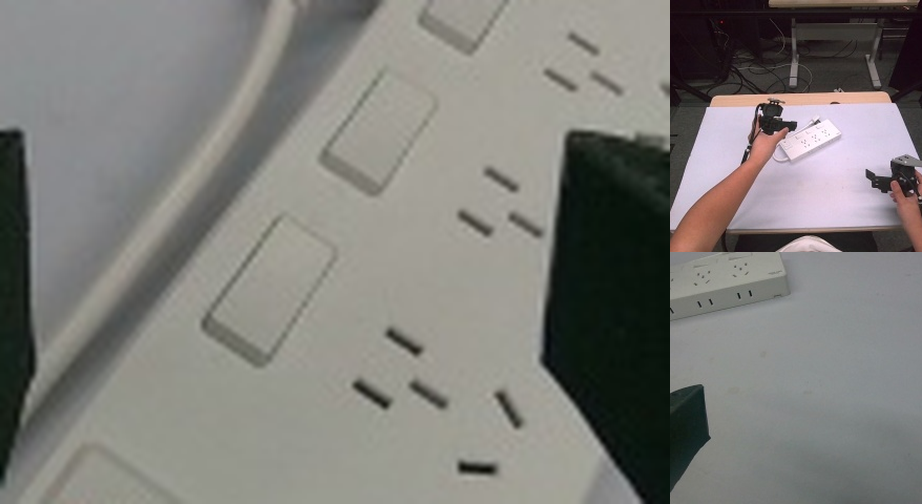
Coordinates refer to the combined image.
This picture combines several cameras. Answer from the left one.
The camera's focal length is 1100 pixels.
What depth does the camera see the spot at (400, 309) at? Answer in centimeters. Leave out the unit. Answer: 21
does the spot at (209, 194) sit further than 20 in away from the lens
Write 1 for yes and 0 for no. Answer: 0
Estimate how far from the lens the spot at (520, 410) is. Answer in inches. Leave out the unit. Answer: 8
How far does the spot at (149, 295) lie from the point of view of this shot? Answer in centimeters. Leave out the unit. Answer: 23
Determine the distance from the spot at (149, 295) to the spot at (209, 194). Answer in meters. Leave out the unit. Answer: 0.03
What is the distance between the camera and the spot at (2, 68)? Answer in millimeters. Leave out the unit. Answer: 243
